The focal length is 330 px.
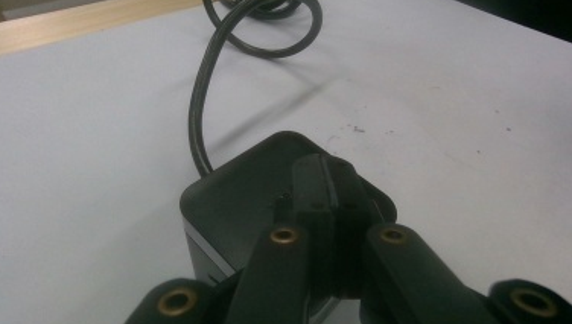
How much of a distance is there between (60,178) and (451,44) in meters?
0.36

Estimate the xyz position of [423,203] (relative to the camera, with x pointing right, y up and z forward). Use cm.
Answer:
(8.2, -2.4, 19.6)

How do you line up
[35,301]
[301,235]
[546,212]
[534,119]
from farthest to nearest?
[534,119] → [546,212] → [35,301] → [301,235]

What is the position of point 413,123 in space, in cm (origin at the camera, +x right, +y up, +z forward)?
(9.5, 2.8, 24.5)

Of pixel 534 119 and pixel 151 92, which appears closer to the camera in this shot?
pixel 151 92

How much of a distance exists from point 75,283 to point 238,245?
0.297 ft

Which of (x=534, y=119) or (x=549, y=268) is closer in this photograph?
(x=549, y=268)

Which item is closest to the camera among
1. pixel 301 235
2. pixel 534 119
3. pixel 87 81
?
pixel 301 235

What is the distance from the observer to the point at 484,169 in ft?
0.73

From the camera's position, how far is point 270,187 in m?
0.11

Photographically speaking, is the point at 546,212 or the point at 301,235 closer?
the point at 301,235

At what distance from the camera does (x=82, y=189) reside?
175 mm

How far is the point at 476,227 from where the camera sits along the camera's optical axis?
18.8cm

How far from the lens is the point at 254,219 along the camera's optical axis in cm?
10.6

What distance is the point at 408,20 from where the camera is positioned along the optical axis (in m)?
0.37

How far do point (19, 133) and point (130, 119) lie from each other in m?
0.06

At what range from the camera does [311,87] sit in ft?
0.86

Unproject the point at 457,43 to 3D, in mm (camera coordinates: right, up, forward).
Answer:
(181, 125, 346)

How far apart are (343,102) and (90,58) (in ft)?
0.65

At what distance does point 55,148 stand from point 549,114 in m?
0.37

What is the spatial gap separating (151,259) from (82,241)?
0.03m

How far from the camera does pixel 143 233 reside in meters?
0.16

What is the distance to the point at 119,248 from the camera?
155mm
